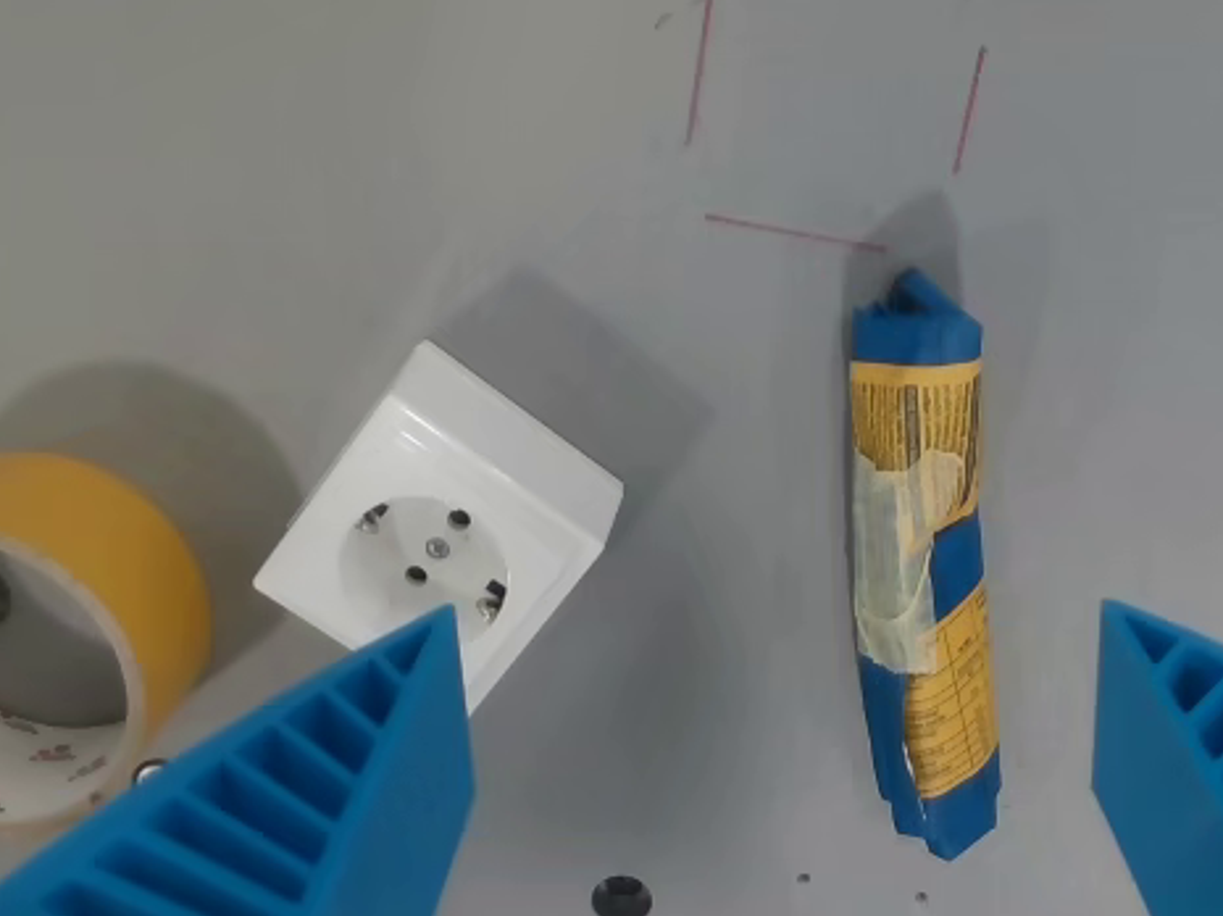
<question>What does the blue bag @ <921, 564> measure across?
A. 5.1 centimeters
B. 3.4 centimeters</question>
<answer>B.</answer>
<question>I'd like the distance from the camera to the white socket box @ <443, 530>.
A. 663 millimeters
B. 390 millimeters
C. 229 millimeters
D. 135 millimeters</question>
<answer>B.</answer>
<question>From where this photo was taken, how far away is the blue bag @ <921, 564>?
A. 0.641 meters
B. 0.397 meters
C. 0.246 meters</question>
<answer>B.</answer>
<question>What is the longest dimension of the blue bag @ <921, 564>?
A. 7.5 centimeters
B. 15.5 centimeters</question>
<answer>B.</answer>
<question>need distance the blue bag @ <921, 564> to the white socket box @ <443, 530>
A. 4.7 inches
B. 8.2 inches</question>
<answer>A.</answer>
